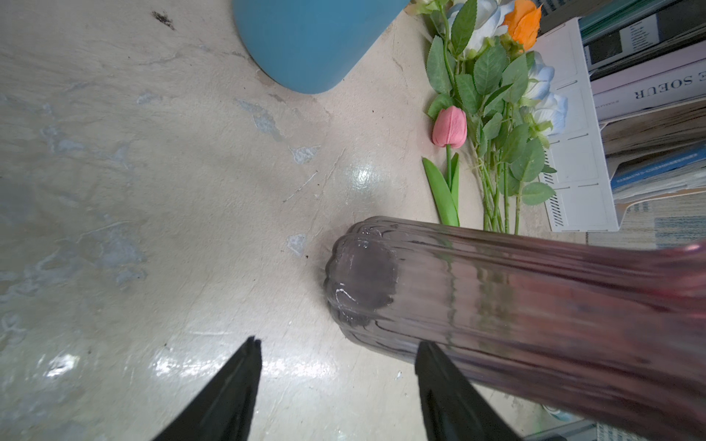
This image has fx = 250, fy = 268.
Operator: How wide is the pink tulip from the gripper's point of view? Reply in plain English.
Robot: The breadth of the pink tulip is about 4 centimetres.
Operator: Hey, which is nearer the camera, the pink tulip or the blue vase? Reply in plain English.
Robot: Between the pink tulip and the blue vase, the lens is nearest to the blue vase.
